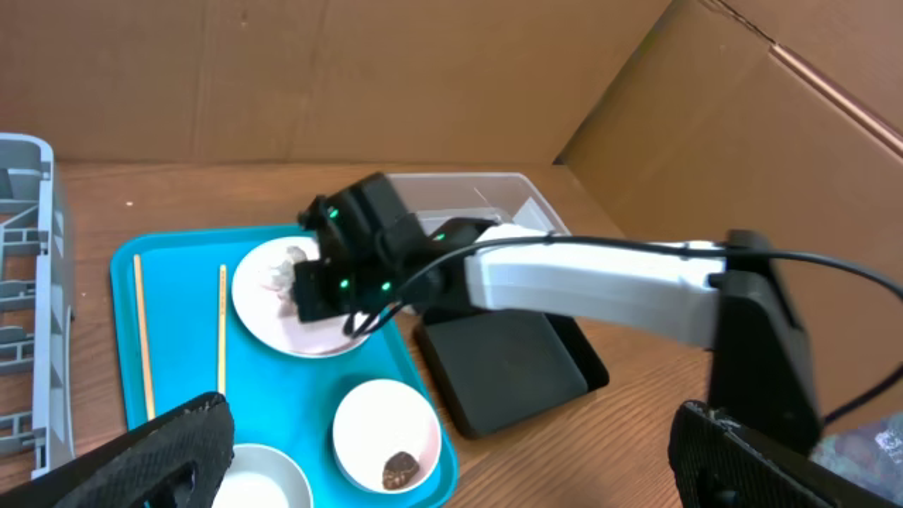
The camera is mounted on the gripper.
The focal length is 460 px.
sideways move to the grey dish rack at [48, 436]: 11 inches left.
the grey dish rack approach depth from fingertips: 6 inches.
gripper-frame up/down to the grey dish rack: 7 inches down.
